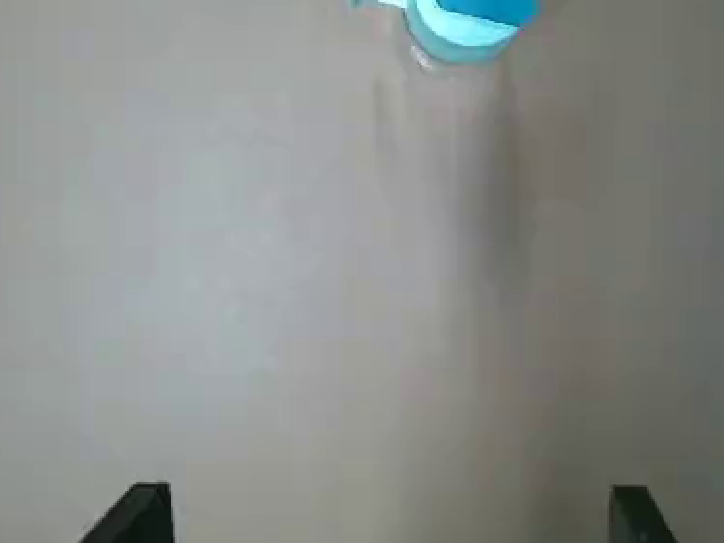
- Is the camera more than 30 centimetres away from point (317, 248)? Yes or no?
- Yes.
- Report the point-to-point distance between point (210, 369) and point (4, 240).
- 19.2 centimetres.
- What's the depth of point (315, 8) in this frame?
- 56.9 centimetres.
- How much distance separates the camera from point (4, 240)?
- 62.4 centimetres.
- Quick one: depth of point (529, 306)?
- 61.9 centimetres.
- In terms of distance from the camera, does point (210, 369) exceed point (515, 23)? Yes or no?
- Yes.
